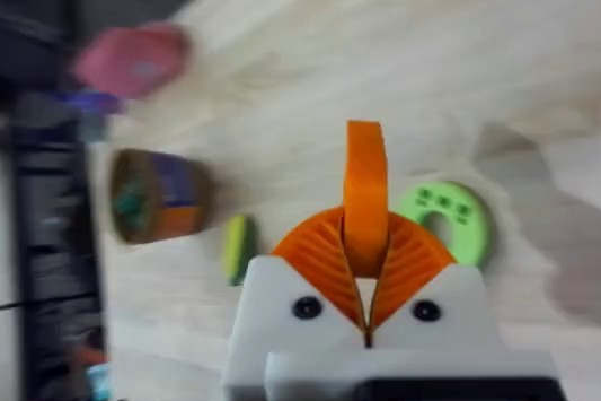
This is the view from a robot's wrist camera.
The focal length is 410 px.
**Judging by the image, how wide do you think the yellow-green vegetable is?
1: 2 cm
2: 4 cm**
2

**Judging by the image, how wide do you think the orange bucket is?
1: 32 cm
2: 15 cm
3: 7 cm**
2

**How far apart are the lime-green holder at x=451, y=217 and the orange bucket at x=155, y=195 in real space, point to point?
1: 9 cm
2: 40 cm
3: 19 cm
4: 84 cm**
2

**I'd like the real length of the yellow-green vegetable, please.
1: 9 cm
2: 15 cm
3: 44 cm
4: 26 cm**
1

**Which one is deeper in the image, the yellow-green vegetable or the lime-green holder?
1: the yellow-green vegetable
2: the lime-green holder**
1

